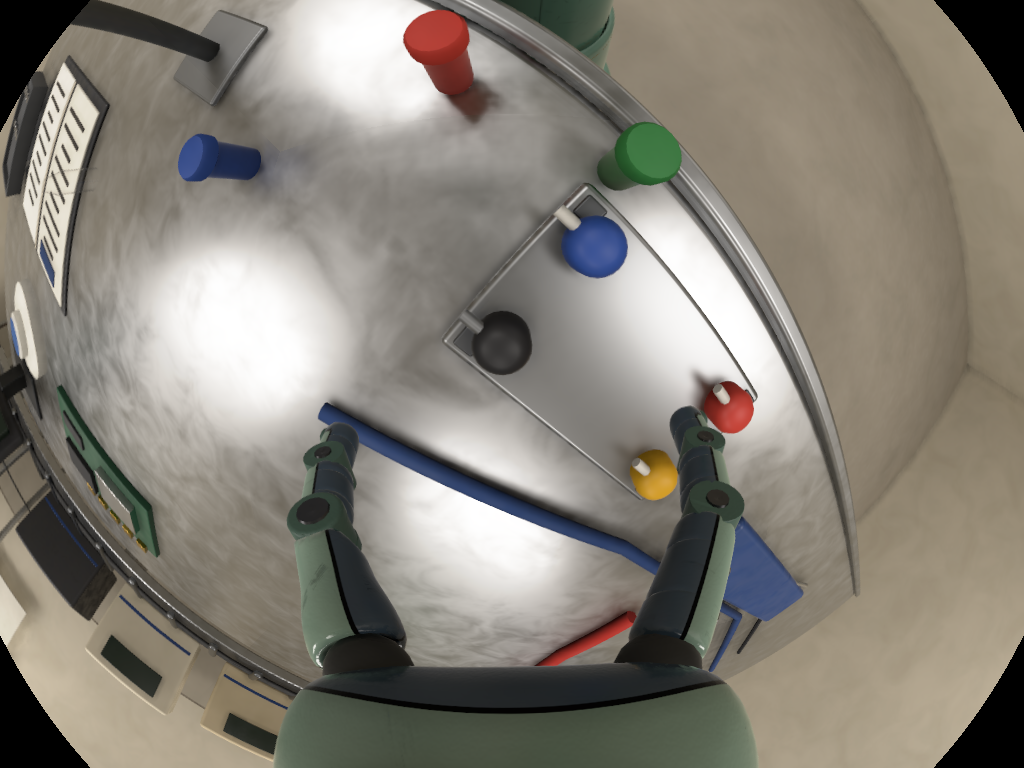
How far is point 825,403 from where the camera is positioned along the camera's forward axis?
0.23 metres

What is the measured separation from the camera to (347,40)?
0.13m

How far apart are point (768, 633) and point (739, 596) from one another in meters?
0.46

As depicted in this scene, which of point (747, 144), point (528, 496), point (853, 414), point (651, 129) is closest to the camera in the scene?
point (651, 129)

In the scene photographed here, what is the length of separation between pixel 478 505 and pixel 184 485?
16.72 inches

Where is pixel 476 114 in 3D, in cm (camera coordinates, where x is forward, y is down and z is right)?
(16.6, -16.7, -2.2)

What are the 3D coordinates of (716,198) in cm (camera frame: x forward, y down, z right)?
(17.1, -11.9, 13.1)

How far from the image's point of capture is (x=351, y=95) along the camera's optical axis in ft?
0.51

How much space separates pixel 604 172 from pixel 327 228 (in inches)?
7.16

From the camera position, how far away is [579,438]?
0.25 meters

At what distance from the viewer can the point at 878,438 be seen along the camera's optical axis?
4.291ft

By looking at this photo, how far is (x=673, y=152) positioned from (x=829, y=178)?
154.6 centimetres

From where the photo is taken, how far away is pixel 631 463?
0.26 m

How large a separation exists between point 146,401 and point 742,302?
0.64m

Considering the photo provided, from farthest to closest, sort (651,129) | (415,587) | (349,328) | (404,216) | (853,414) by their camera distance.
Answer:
(853,414) → (415,587) → (349,328) → (404,216) → (651,129)

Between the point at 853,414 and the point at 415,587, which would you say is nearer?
the point at 415,587

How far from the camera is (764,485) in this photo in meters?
0.29

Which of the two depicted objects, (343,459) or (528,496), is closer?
(343,459)

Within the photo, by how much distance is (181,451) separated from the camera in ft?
0.92

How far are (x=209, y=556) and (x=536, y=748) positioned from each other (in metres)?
0.70

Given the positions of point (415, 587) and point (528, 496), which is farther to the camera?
point (415, 587)

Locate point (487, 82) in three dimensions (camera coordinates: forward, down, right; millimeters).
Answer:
(156, -188, -15)

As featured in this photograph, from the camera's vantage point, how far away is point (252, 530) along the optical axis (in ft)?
1.08
